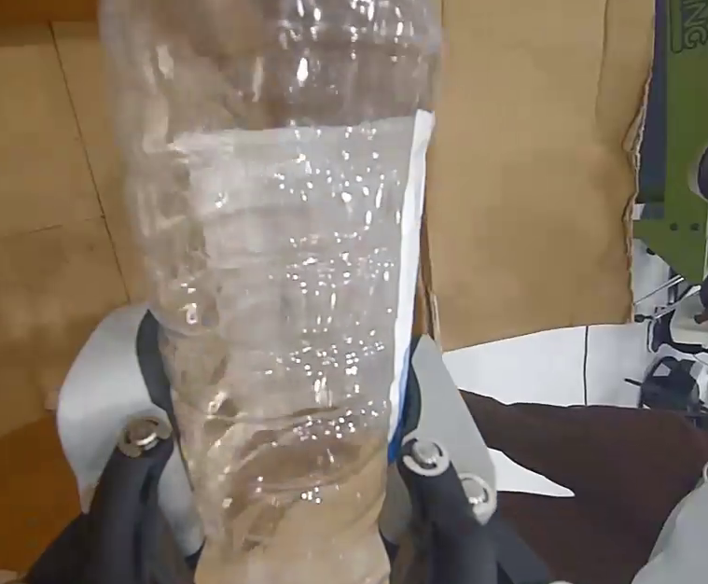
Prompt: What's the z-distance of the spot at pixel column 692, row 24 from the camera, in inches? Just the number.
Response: 24.9

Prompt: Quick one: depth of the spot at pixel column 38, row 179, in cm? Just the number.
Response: 24.5

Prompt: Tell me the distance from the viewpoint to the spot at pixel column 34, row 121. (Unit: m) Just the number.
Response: 0.242

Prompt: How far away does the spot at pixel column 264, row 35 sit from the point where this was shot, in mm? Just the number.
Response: 69

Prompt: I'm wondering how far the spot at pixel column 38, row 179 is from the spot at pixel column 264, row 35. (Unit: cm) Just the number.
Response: 24.7

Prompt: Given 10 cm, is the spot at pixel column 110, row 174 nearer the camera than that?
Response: No.

